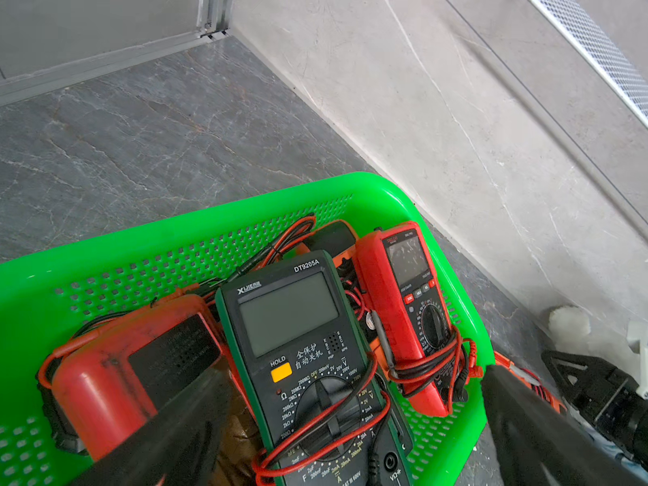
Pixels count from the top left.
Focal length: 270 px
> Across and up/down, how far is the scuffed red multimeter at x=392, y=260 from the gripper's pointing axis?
3.6cm right; 5.4cm down.
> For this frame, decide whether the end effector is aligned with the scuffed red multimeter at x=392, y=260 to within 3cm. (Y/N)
N.
